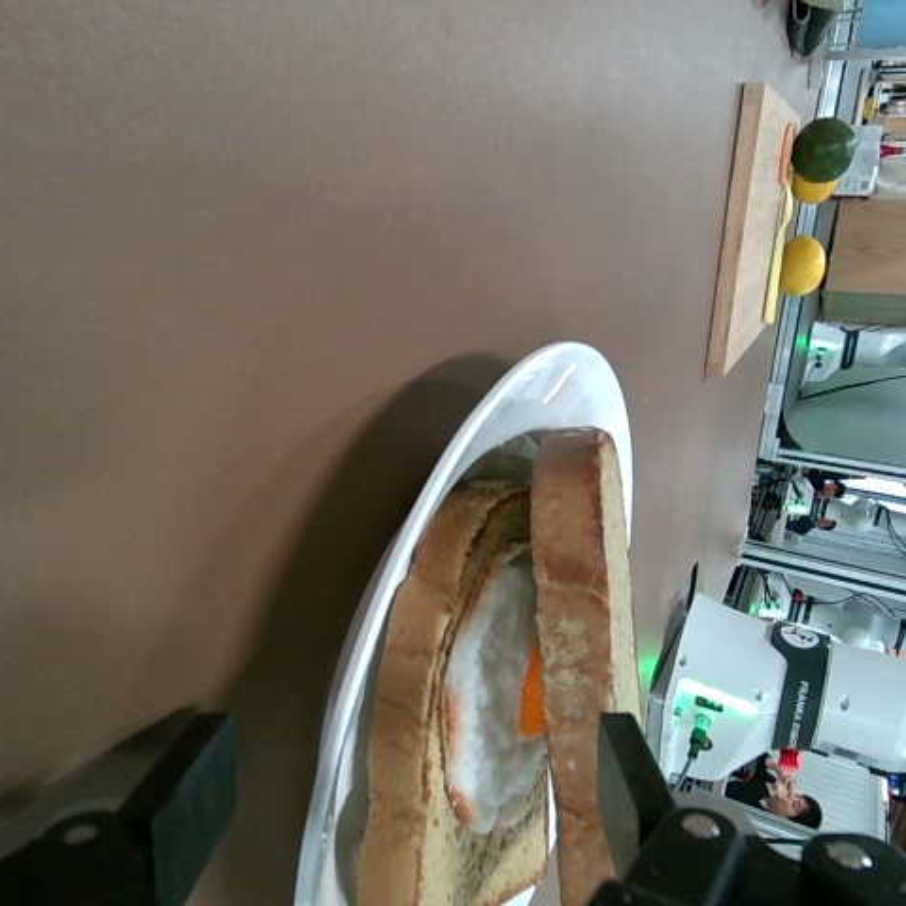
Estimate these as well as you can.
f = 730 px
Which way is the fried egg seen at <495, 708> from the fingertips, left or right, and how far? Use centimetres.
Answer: Close to 1.9 centimetres right.
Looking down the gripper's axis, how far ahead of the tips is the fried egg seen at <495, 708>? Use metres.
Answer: Roughly 0.037 metres ahead of the tips.
